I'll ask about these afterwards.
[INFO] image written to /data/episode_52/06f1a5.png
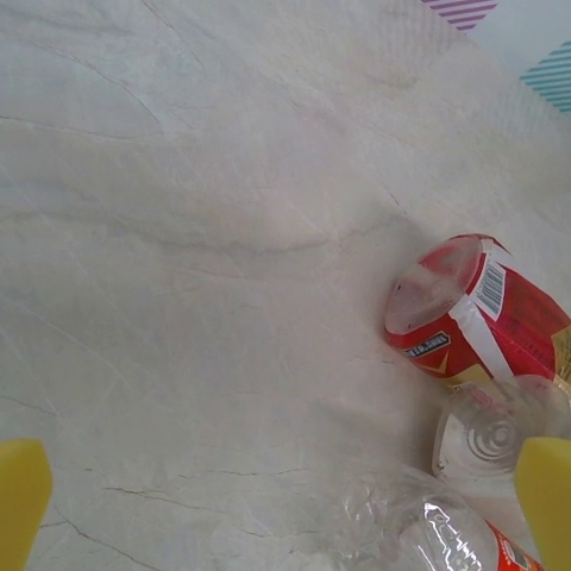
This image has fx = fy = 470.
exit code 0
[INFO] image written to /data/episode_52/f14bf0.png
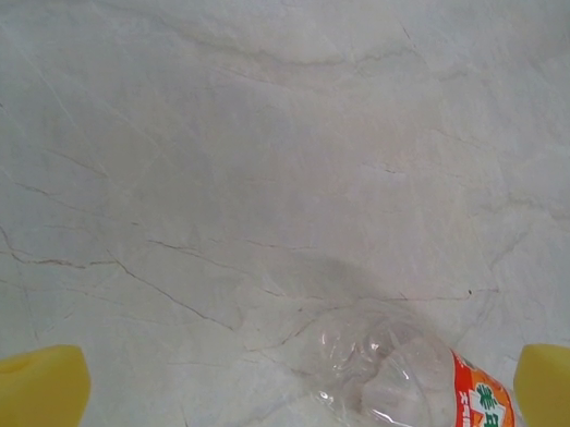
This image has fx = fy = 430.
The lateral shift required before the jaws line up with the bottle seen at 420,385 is 51 millimeters to the right.
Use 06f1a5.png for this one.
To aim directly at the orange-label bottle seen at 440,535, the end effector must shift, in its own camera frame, down.
